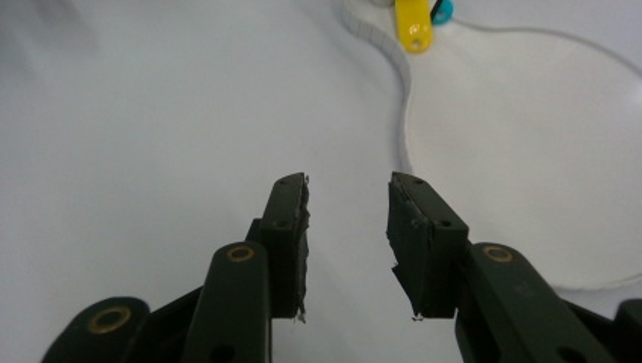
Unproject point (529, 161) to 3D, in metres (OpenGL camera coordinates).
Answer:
(0.122, 0.012, -0.192)

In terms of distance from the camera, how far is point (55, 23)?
245 mm

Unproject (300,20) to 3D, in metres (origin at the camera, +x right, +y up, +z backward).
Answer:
(-0.015, 0.119, -0.244)

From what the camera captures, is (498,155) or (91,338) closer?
(91,338)

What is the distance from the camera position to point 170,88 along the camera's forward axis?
0.23 meters

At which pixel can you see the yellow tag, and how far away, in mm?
(412,27), 218 mm

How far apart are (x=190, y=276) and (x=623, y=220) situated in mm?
241

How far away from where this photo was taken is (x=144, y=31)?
0.24m

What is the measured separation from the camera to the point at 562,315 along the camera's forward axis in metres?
0.05

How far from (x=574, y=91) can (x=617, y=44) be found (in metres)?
0.07

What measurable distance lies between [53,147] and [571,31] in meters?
0.36

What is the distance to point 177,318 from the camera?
64 millimetres

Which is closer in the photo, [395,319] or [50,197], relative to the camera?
[395,319]

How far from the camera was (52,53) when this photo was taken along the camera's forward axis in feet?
0.78

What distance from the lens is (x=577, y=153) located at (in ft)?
0.63

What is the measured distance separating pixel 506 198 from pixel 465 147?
3.7 centimetres

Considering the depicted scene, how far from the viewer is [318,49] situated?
234mm

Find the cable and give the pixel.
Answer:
(402, 114)

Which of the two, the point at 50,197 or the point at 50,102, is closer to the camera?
the point at 50,197
